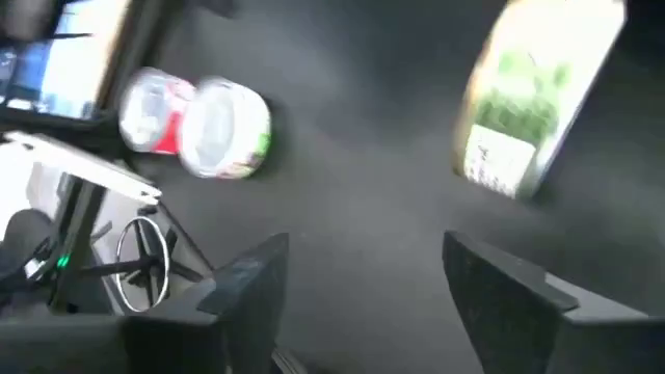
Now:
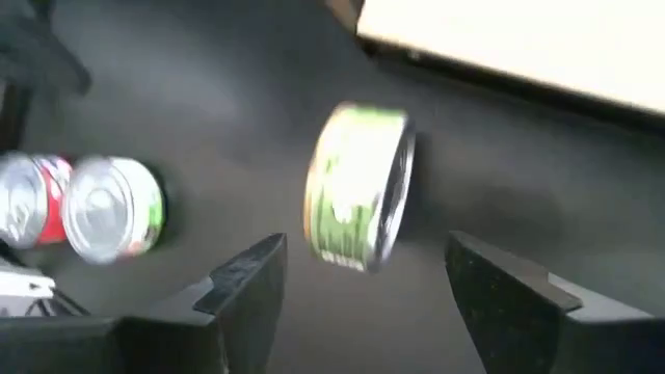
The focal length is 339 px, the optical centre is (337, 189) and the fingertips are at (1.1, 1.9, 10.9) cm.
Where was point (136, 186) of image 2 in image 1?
[249, 114]
